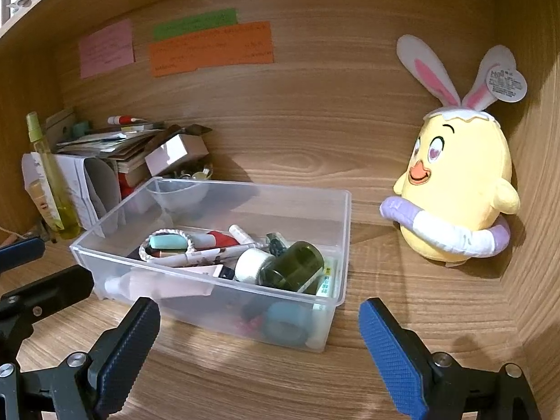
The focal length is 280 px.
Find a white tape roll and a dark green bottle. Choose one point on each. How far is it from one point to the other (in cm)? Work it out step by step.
White tape roll: at (251, 261), depth: about 26.2 cm
Dark green bottle: at (299, 266), depth: about 25.6 cm
Gap in the image plane: about 4.4 cm
Depth gap = 26.2 - 25.6 = 0.6 cm
Straight-line distance = sqrt(gap in the image plane^2 + depth gap^2) = sqrt(4.4^2 + 0.6^2) = 4.4 cm
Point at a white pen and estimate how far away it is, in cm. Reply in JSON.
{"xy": [216, 255], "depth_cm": 27.4}
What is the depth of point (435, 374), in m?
0.059
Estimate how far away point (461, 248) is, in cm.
20.4
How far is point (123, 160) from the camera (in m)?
0.377
